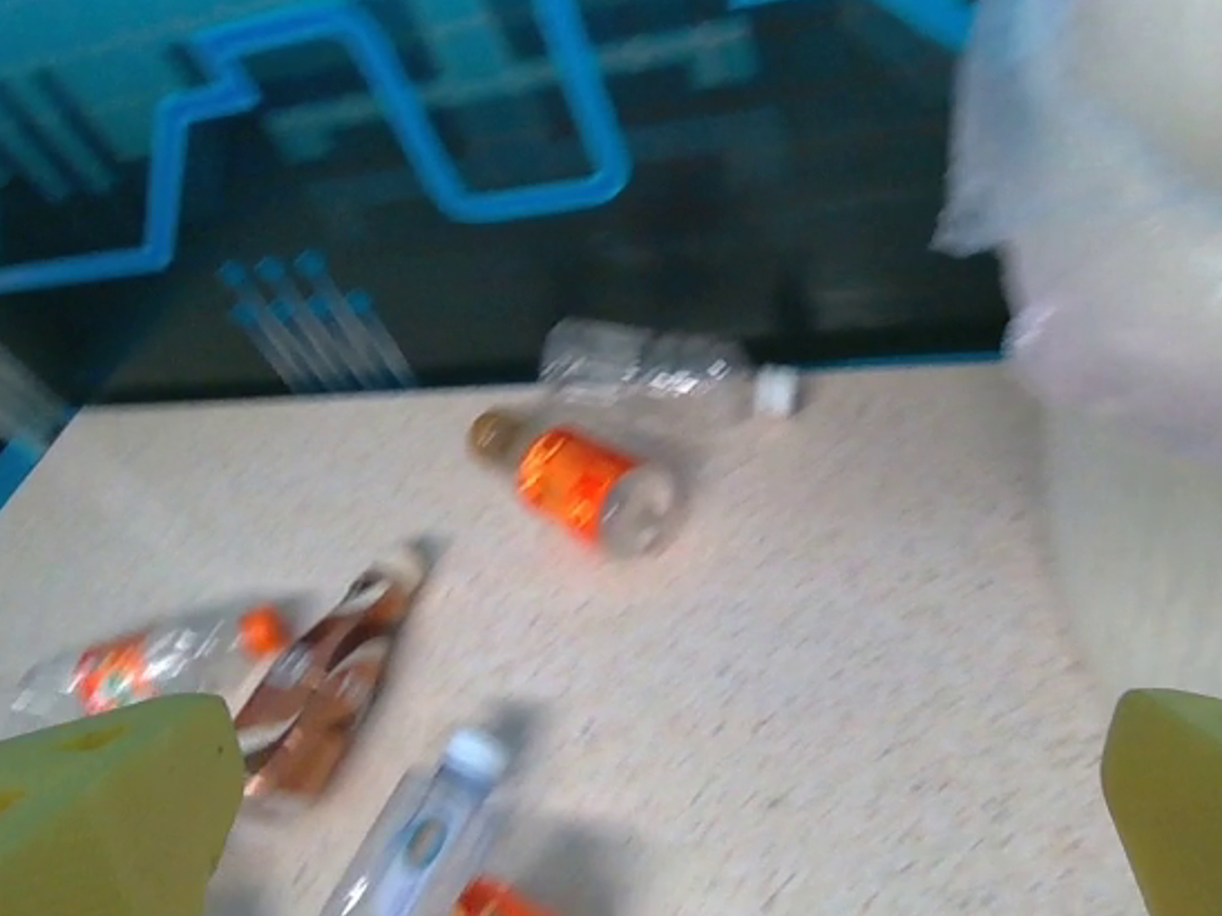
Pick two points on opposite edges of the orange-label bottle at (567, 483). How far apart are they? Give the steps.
True size ≈ 5.0 cm
Edge pixels: (550, 514), (592, 440)
Size in pixels = √((592 - 550)² + (514 - 440)²) = 85 px
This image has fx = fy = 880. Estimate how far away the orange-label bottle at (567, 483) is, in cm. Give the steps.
Distance from the camera = focal length × true size / size in pixels = 880 × 5.0 / 85 = 51.8 cm
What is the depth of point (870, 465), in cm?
53.0
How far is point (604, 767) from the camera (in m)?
0.451
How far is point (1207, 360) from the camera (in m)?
0.190
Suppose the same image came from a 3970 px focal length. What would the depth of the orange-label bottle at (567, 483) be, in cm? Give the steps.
Distance from the camera = focal length × true size / size in pixels = 3970 × 5.0 / 85 = 233.5 cm
